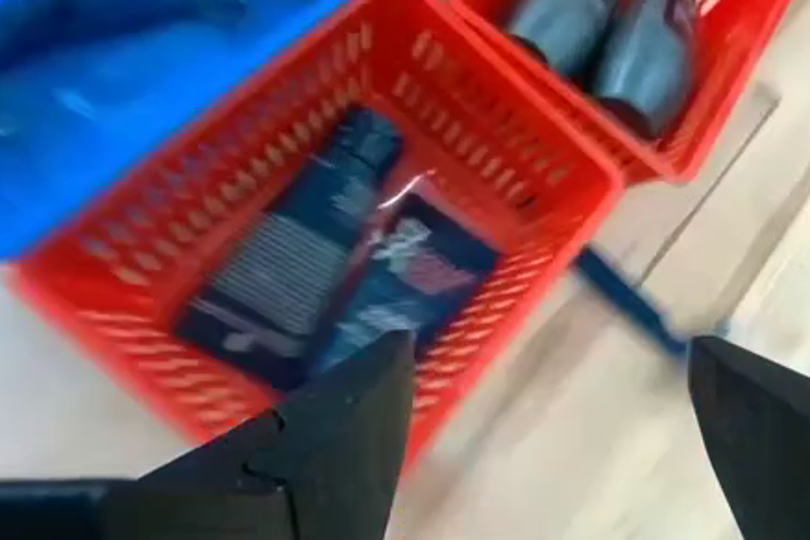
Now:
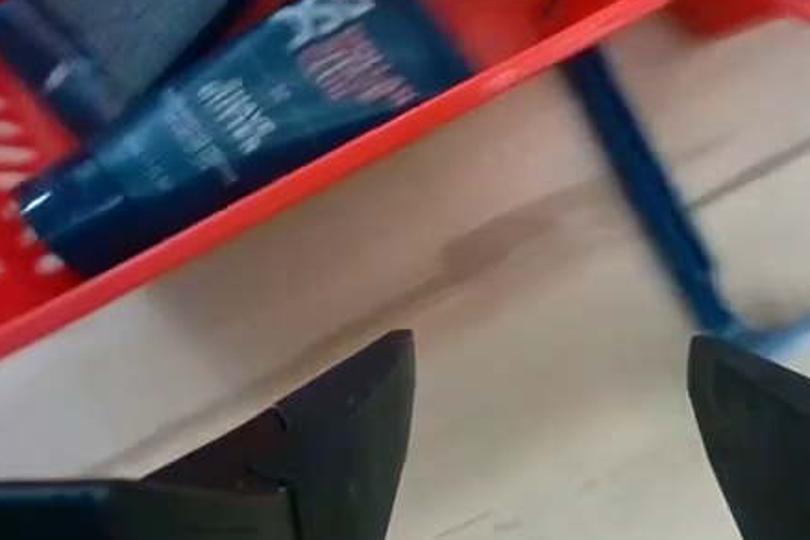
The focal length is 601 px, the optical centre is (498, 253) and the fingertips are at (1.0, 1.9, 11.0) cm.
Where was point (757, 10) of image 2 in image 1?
[645, 177]
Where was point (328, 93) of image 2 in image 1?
[428, 292]
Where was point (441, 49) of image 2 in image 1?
[476, 245]
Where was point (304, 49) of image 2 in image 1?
[400, 270]
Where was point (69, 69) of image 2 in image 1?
[253, 334]
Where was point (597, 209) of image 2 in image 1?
[589, 305]
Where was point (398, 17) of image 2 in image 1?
[444, 234]
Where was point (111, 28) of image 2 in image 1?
[283, 299]
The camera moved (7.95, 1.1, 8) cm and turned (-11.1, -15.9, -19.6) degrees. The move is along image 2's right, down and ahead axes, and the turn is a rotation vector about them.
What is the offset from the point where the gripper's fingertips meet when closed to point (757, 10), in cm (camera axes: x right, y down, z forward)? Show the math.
Same point in image 1: (645, 177)
Lens distortion: small
With the camera's turn undone = (645, 177) rotated by (11.1, 15.9, 19.6) degrees = (890, 134)
Disparity in x = 890 - 757 = 133 px
Pixels from centre = 890 - 498 = 392 px
Depth = (focal length * move right - pixels from centre * move ahead) / disparity = (601 * 7.95 - 392 * 8) / 133 = (4777.95 - 3136) / 133 = 1641.95 / 133 = 12.3 cm
Right of the camera = (x - centre x) * depth / focal length = (757 - 498) * 12.3 / 601 = 5.3 cm
Down from the camera = (y - centre y) * depth / focal length = (10 - 253) * 12.3 / 601 = -5.0 cm
From the fingertips = (right, down, depth) - fingertips = (5.3, -5.0, 12.3) - (1.0, 1.9, 11.0) = (4.3, -6.9, 1.3) cm
If I closed now, would that point be between the fingertips? no
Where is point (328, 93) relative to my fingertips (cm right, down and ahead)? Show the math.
Same point in image 1: (428, 292)
Lens distortion: small
With the camera's turn undone = (428, 292) rotated by (11.1, 15.9, 19.6) degrees = (604, 179)
Disparity in x = 604 - 328 = 276 px
Pixels from centre = 604 - 498 = 106 px
Depth = (focal length * move right - pixels from centre * move ahead) / disparity = (601 * 7.95 - 106 * 8) / 276 = (4777.95 - 848) / 276 = 3929.95 / 276 = 14.2 cm
Right of the camera = (x - centre x) * depth / focal length = (328 - 498) * 14.2 / 601 = -4.0 cm
Down from the camera = (y - centre y) * depth / focal length = (93 - 253) * 14.2 / 601 = -3.8 cm
From the fingertips = (right, down, depth) - fingertips = (-4.0, -3.8, 14.2) - (1.0, 1.9, 11.0) = (-5.0, -5.7, 3.2) cm
If I closed now, would that point be between the fingertips? no
